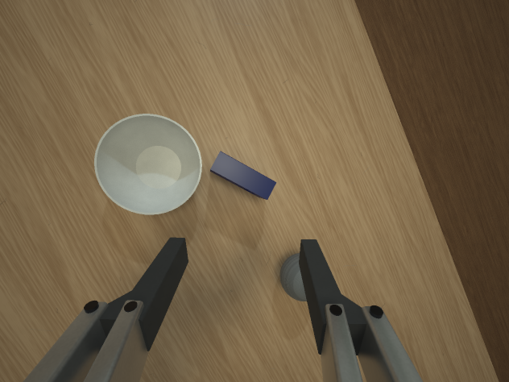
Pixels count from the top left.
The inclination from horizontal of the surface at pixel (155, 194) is 51 deg.
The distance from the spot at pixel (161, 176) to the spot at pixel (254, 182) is 11 centimeters.
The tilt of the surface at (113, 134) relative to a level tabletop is 70 deg.
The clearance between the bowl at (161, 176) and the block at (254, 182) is 1 centimeter.
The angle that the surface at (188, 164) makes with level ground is 53 deg.
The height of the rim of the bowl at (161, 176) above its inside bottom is 4 centimeters.
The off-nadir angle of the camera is 11 deg.
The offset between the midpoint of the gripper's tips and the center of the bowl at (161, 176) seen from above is 10 centimeters.
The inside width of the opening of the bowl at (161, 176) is 10 centimeters.
